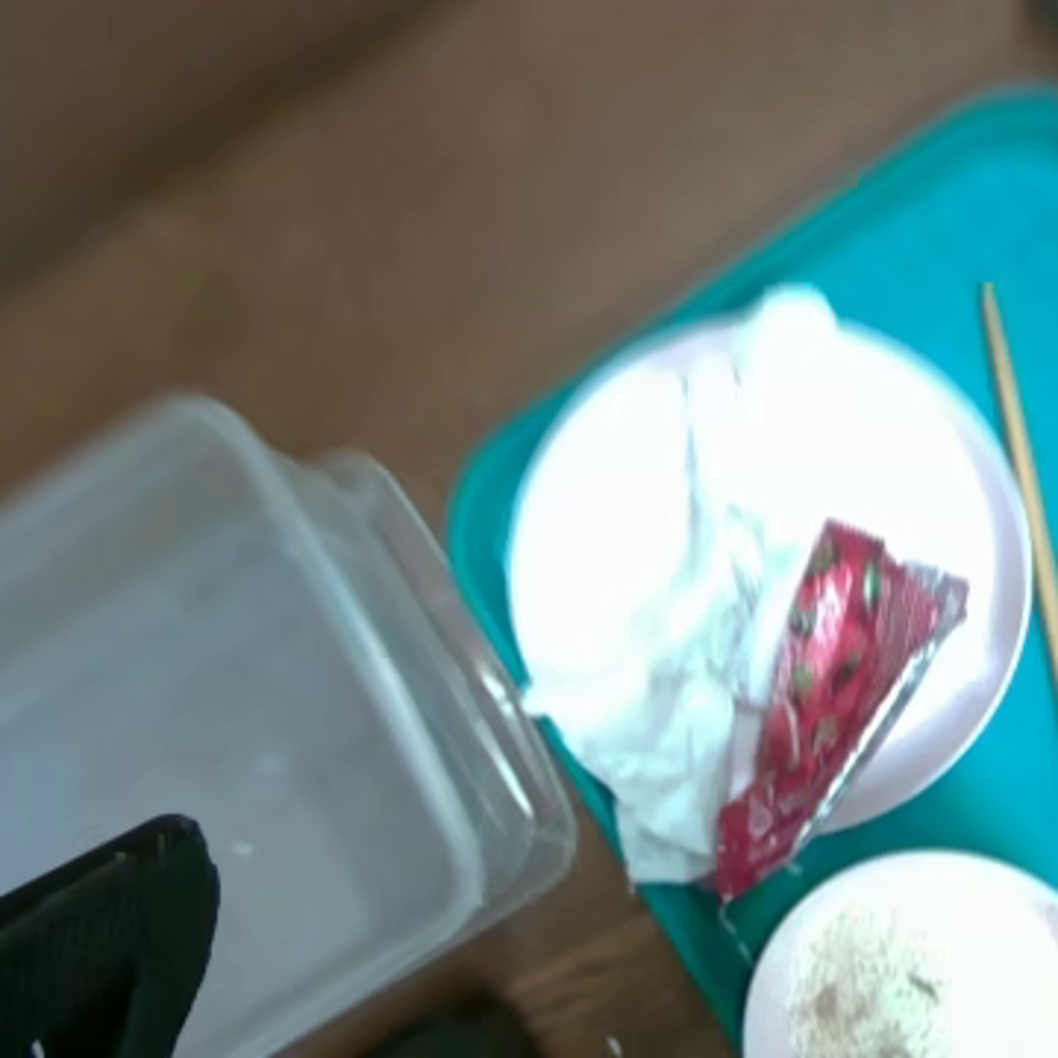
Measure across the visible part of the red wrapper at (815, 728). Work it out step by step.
True size ≈ 12.3 cm
Edge pixels: (736, 893), (896, 563)
Size in pixels = sqrt((896 - 736)^2 + (893 - 563)^2) = 367 px
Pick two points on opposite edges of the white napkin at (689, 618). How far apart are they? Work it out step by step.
True size ≈ 19.1 cm
Edge pixels: (614, 793), (825, 305)
Size in pixels = sqrt((825 - 614)^2 + (793 - 305)^2) = 532 px
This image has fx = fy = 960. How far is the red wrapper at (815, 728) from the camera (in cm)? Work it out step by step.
Distance = focal length * true size / size in pixels = 960 * 12.3 / 367 = 32.2 cm
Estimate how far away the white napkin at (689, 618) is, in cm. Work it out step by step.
Distance = focal length * true size / size in pixels = 960 * 19.1 / 532 = 34.5 cm
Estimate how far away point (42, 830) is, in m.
0.390
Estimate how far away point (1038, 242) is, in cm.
36.4
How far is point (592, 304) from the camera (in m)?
0.394
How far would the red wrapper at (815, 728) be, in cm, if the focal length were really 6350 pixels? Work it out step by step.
Distance = focal length * true size / size in pixels = 6350 * 12.3 / 367 = 212.8 cm
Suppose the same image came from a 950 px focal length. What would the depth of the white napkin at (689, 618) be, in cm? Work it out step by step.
Distance = focal length * true size / size in pixels = 950 * 19.1 / 532 = 34.1 cm
